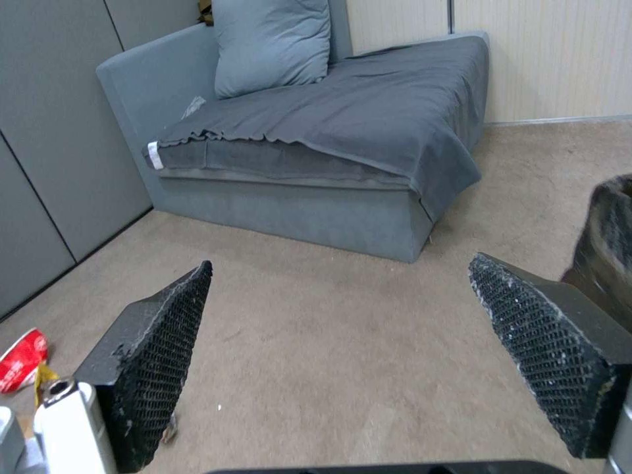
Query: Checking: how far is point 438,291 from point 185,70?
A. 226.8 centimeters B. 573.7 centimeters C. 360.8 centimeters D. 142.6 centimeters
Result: D. 142.6 centimeters
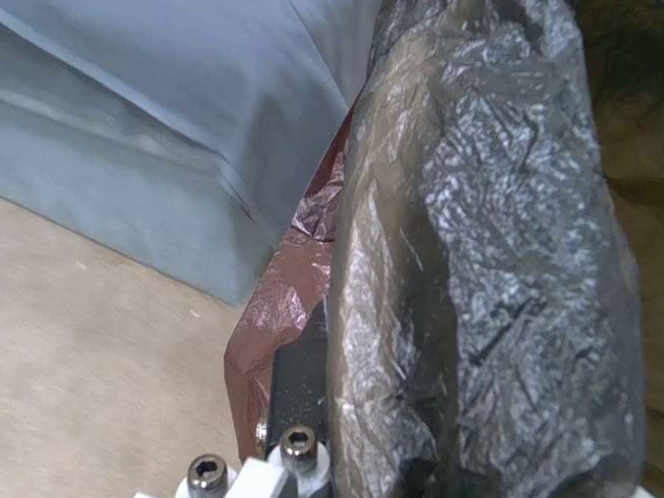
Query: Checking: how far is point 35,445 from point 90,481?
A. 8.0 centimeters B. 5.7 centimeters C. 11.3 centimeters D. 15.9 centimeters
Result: A. 8.0 centimeters
